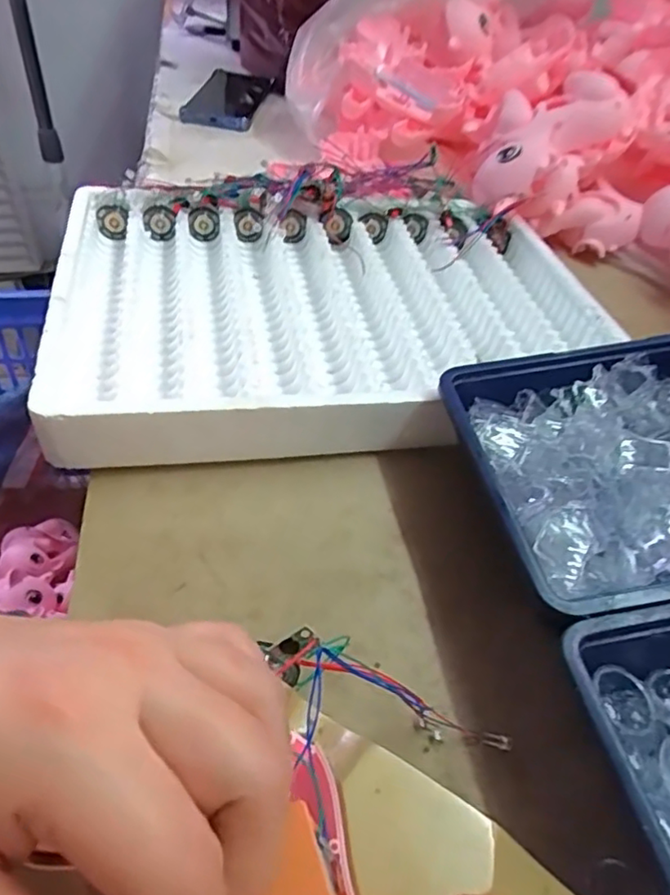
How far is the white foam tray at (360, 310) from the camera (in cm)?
40.0
